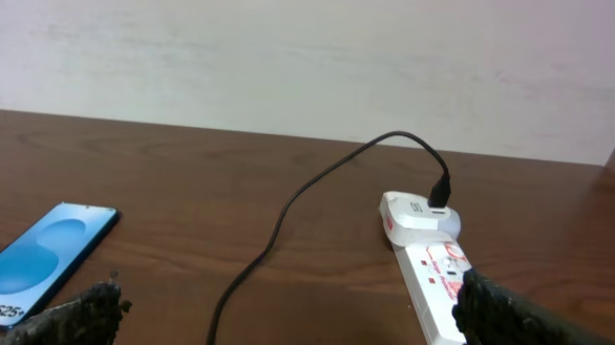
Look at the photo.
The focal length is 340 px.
What's the left-right separation from the fingertips to the phone at pixel x=12, y=287 (millimetres)?
Approximately 222 millimeters to the left.
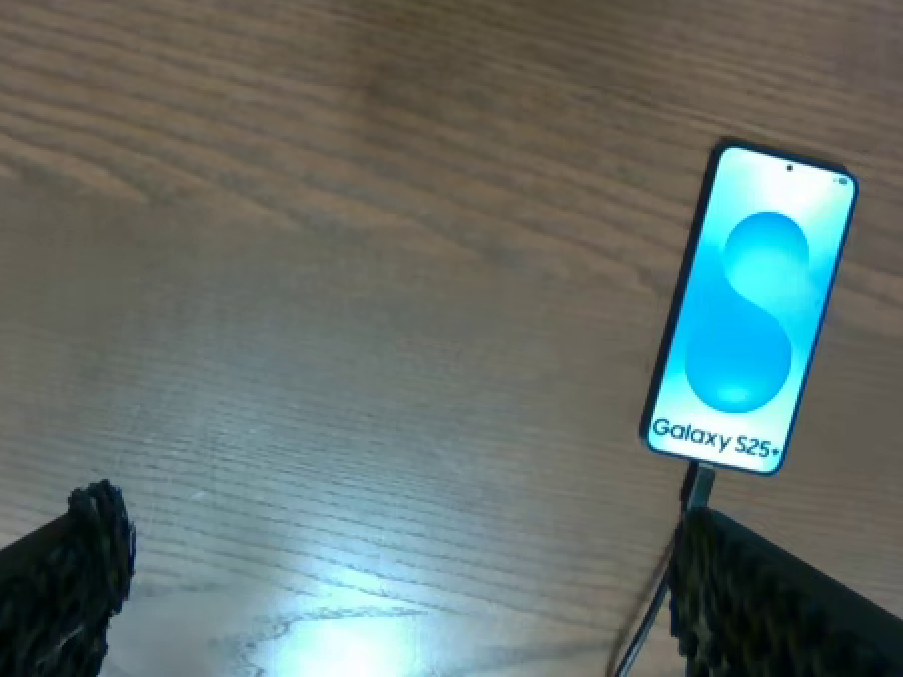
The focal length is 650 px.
What's the left-right separation from the fingertips to the phone at pixel x=780, y=196 (millimetres)?
Approximately 186 millimeters to the right.
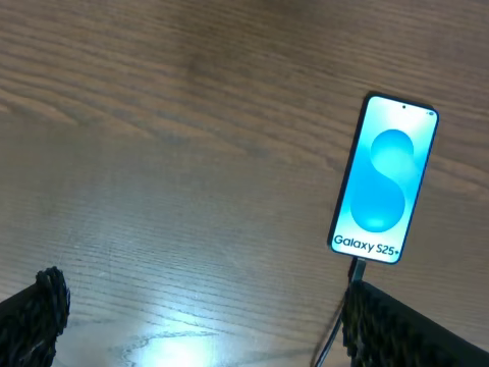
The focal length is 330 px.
What's the left-right separation from the fingertips to the phone at pixel x=398, y=121 (millimetres)?
Approximately 186 millimeters to the right.
